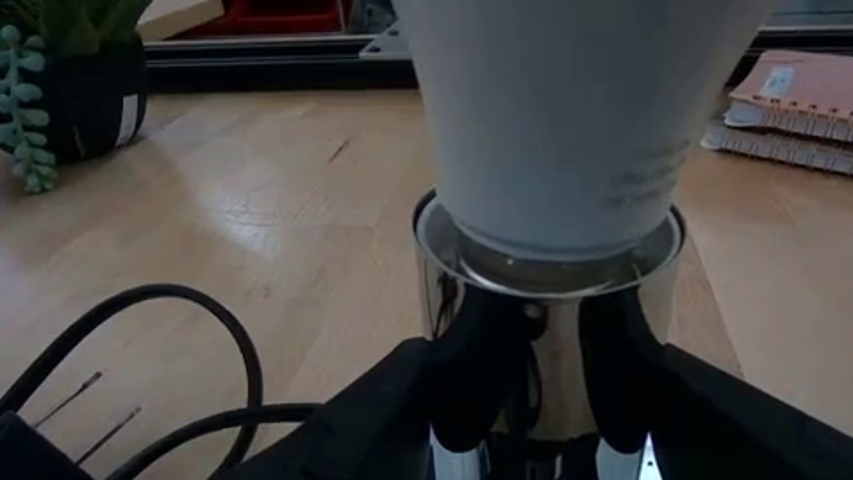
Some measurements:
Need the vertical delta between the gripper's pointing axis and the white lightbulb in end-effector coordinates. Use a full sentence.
The TCP, moving up or down in the tool frame to center on the white lightbulb, needs to go 0.057 m up.
